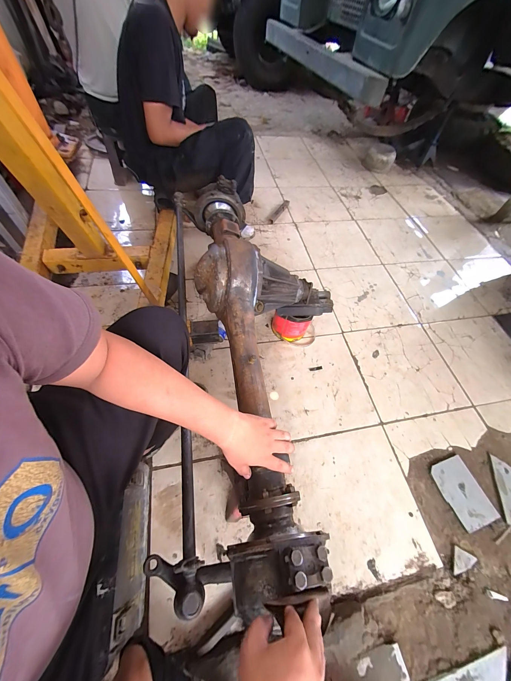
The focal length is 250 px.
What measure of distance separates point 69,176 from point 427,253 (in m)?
1.519

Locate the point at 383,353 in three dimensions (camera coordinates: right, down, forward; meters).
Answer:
(0.529, 0.055, 1.041)

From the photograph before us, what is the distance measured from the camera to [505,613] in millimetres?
648

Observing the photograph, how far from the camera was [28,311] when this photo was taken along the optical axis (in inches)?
8.12

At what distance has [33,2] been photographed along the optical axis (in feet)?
4.249

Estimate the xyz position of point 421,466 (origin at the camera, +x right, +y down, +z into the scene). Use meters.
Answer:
(0.545, 0.416, 0.830)

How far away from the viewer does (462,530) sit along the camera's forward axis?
29.22 inches

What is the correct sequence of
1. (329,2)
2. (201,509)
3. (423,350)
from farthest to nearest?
1. (329,2)
2. (423,350)
3. (201,509)

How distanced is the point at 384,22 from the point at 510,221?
1165mm

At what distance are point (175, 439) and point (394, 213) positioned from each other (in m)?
1.648

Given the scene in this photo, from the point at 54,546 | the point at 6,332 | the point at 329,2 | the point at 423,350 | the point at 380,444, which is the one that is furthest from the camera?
the point at 329,2

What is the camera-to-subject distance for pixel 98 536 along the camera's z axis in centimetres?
42.3

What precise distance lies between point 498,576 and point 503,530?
0.119 metres

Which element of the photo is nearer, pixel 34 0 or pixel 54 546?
pixel 54 546

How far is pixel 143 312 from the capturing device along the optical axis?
0.470 metres

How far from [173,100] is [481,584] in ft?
6.103

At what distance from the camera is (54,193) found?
0.671 m

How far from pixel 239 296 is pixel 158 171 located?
776 millimetres

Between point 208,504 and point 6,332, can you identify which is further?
point 208,504

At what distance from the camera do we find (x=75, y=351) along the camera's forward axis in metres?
0.278

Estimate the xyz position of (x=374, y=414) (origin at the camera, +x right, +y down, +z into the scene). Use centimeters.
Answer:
(43.0, 26.9, 91.6)

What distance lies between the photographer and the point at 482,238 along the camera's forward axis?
136.3 centimetres

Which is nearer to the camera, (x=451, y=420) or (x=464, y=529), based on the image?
(x=464, y=529)
